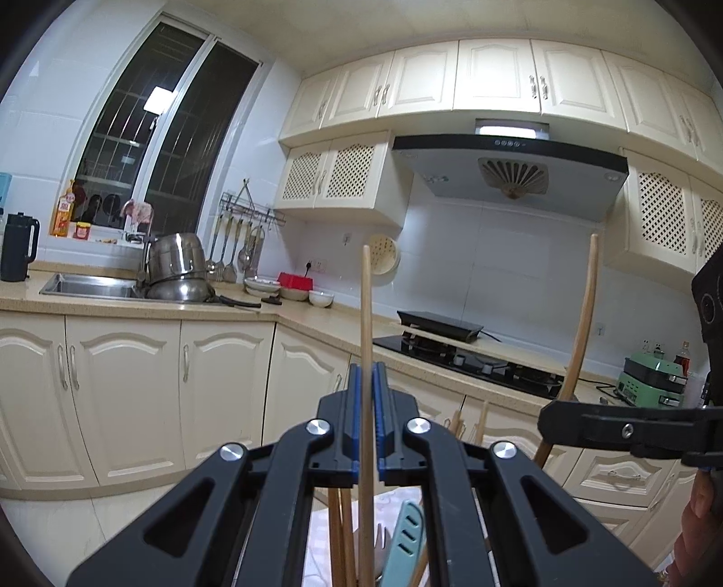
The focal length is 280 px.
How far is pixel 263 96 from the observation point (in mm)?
1289

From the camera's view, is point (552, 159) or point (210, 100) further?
point (210, 100)

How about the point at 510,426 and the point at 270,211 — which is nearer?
the point at 510,426

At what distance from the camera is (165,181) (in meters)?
1.093

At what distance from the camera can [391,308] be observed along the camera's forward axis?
1.496 meters

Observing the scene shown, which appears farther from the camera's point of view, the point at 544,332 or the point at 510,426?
the point at 544,332

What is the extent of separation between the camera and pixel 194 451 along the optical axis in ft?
2.858

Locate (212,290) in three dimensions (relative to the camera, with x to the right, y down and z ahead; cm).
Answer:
(-61.7, -4.7, 101.1)

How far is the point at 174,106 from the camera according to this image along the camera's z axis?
0.940 metres

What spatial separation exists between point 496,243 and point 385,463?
1.340 metres

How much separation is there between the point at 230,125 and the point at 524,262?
1.770 m

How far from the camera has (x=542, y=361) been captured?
2.752 ft

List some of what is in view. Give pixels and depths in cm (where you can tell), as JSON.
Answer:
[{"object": "pale blue slotted utensil", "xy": [407, 542]}, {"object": "steel sink", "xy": [86, 287]}, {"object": "glossy grey hood", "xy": [511, 176], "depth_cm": 91.5}, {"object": "speckled beige counter", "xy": [113, 307]}]

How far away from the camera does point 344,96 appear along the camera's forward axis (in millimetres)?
1212

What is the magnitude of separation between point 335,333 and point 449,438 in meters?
0.958

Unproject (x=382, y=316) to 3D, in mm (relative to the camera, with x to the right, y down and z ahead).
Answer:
(97, 77, 1522)

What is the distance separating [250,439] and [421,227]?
138.1 cm

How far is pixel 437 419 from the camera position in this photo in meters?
0.750
